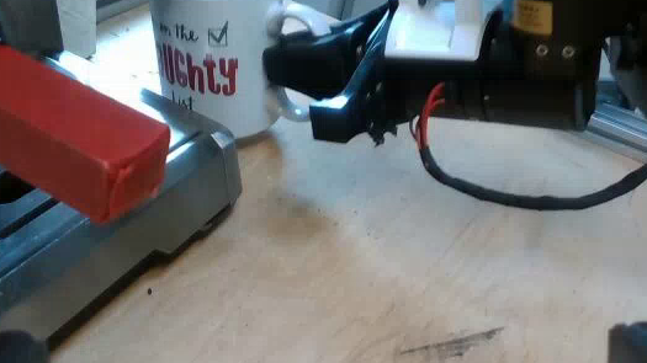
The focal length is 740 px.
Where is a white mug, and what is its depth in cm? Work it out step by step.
Position in the image: (221, 10)
Opposite edges: (158, 53), (327, 29)
Size in the image = √((327 - 158)² + (53 - 29)²) = 171 px
True size ≈ 10.5 cm
Depth = focal length · true size / size in the image = 740 · 10.5 / 171 = 45.4 cm
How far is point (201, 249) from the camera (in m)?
0.414
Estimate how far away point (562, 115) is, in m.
0.353
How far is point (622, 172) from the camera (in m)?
0.565
